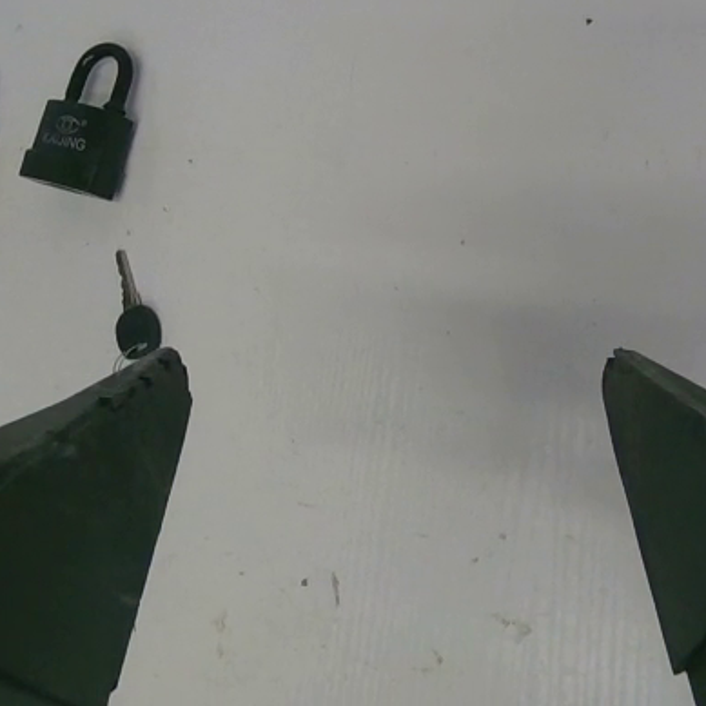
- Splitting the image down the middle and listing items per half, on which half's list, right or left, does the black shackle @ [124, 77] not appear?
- Right
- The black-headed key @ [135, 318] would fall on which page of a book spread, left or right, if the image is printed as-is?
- Left
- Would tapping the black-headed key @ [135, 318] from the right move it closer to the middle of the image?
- No
